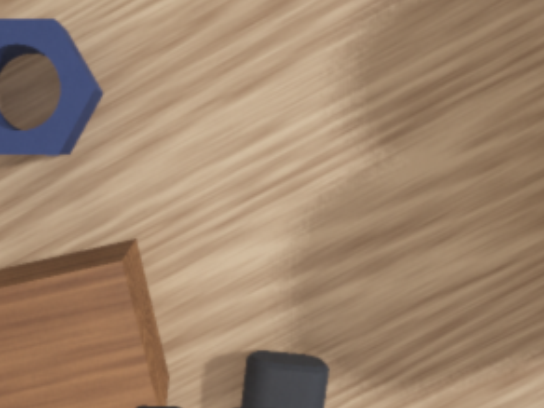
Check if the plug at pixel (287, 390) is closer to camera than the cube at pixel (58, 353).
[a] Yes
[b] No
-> b
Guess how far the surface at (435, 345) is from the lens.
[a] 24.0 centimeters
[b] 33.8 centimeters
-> a
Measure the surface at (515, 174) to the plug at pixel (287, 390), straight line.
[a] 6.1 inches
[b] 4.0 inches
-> b
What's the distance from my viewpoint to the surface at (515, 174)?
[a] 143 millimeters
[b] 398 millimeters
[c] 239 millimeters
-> c
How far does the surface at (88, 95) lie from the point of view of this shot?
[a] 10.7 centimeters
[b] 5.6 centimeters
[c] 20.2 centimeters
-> c
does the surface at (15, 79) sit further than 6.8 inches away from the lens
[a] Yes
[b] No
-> a
